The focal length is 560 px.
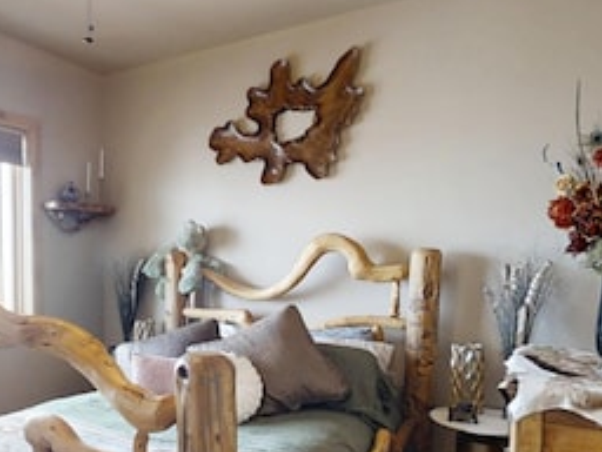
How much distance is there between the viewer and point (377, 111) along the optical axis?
10.4 ft

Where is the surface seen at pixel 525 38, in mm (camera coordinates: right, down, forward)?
(953, -826, 2950)

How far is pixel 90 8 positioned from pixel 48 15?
0.25 metres

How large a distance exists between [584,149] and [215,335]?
5.93 ft

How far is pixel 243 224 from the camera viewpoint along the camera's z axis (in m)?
3.38

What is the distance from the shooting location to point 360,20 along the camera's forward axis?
3.21 meters

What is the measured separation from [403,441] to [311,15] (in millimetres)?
2218

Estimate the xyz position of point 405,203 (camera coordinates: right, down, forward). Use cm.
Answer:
(48, -10, 308)

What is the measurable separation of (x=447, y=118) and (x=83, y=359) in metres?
2.31

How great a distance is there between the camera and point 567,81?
2878 mm

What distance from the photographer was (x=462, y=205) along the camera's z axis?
2.98 metres

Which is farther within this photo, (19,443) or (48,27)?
(48,27)

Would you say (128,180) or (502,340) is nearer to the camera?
(502,340)

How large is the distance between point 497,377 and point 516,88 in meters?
1.35

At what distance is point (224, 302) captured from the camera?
11.0 ft

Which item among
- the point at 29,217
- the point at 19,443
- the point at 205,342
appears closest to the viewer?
the point at 19,443

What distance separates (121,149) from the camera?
12.4ft

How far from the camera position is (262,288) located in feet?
10.8

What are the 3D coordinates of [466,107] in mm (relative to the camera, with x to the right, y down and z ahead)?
(734, -548, 3012)

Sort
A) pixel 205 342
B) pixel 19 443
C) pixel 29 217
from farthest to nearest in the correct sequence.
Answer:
1. pixel 29 217
2. pixel 205 342
3. pixel 19 443

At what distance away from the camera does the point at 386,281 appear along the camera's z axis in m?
2.93

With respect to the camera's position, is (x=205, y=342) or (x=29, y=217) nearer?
(x=205, y=342)

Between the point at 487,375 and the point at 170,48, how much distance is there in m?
2.56
